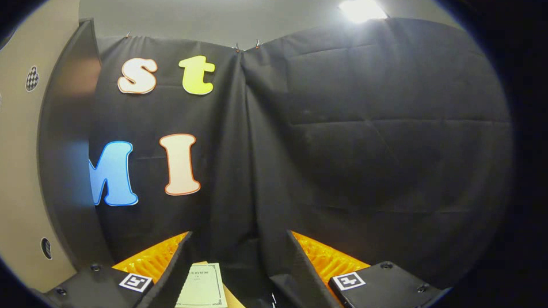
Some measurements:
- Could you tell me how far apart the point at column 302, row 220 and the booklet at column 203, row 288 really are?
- roughly 53.5 cm
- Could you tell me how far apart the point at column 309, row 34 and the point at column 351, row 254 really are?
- roughly 122.7 cm
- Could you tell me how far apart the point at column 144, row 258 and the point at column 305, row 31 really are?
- roughly 115.7 cm
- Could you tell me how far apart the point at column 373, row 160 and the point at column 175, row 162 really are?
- roughly 84.8 cm
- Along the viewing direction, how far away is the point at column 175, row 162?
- roughly 76.2 cm
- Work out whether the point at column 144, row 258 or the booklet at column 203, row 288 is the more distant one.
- the booklet at column 203, row 288
